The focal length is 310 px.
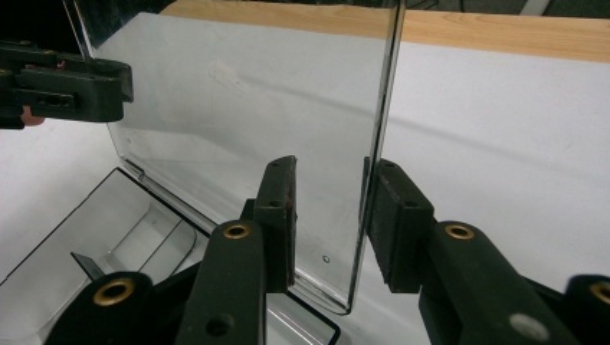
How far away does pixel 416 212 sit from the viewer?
0.07 meters

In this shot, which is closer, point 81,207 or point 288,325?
point 288,325

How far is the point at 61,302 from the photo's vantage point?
0.702 ft

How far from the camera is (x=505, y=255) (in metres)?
0.16

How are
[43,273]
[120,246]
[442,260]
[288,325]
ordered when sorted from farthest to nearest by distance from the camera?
[120,246] > [43,273] > [288,325] > [442,260]

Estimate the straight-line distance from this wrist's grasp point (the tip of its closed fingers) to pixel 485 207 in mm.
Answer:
109

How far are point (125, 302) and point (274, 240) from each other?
0.103 ft

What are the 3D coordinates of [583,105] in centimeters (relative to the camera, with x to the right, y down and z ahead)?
(16.9, -4.0, 18.8)

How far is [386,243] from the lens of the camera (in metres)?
0.08

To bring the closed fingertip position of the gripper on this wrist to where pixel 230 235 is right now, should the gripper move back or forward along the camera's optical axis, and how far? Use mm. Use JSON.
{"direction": "back", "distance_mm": 44}

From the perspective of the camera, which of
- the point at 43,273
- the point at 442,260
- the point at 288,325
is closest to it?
the point at 442,260

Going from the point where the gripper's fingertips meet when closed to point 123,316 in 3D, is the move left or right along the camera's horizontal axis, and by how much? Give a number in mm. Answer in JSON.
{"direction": "left", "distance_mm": 38}

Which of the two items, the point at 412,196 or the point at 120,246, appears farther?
the point at 120,246

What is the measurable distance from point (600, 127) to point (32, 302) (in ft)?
1.18

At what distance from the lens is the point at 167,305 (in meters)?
0.06

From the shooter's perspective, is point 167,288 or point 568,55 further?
point 568,55

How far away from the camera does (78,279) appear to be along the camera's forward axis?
0.22 metres

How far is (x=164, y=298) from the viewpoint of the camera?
0.06 metres

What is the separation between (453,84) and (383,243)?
19.0cm

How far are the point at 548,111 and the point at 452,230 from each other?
180 millimetres

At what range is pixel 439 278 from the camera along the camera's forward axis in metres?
0.06

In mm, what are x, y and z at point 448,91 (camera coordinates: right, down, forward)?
(104, -59, 225)

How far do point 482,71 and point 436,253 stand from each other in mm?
212

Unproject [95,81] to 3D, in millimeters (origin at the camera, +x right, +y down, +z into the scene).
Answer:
(-103, -45, 153)

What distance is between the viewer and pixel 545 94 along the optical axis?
20.0 cm

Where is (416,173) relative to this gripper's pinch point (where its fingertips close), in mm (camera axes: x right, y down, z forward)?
(61, -6, 83)

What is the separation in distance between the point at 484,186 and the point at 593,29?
18.0 cm
